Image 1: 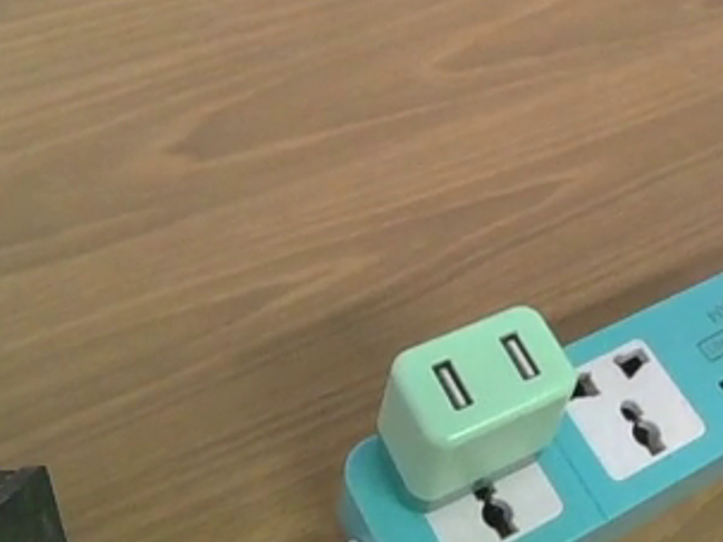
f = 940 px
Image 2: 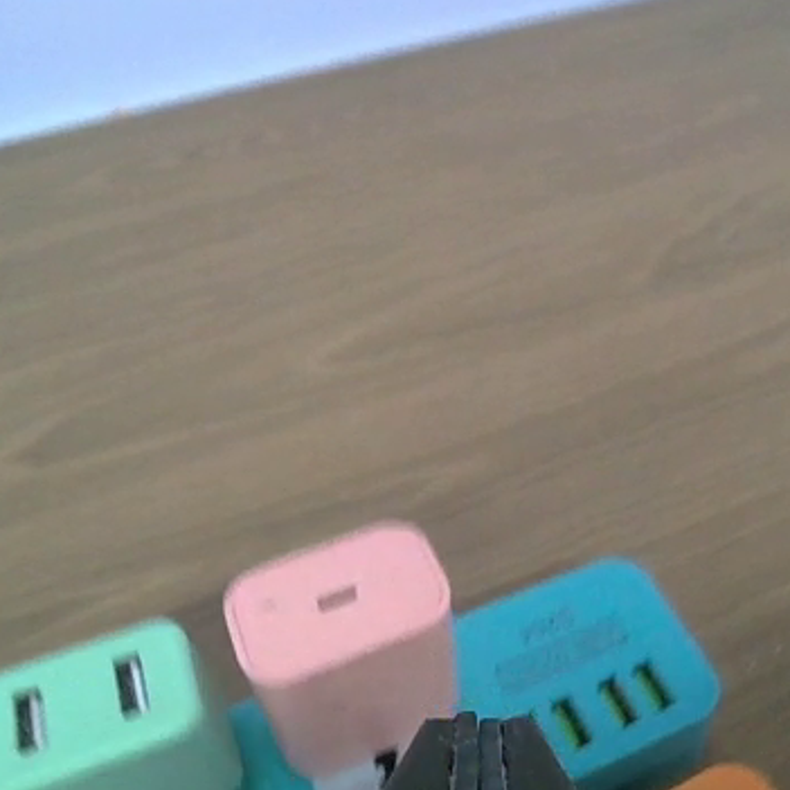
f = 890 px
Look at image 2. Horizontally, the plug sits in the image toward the left.
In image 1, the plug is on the right.
